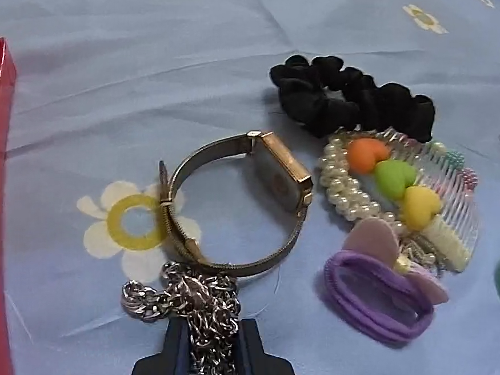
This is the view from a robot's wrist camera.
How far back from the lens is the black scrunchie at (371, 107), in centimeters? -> 14.5 cm
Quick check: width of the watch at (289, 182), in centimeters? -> 5.9 cm
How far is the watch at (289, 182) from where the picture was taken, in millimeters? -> 136 mm
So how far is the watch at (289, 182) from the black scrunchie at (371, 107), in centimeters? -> 6.0 cm
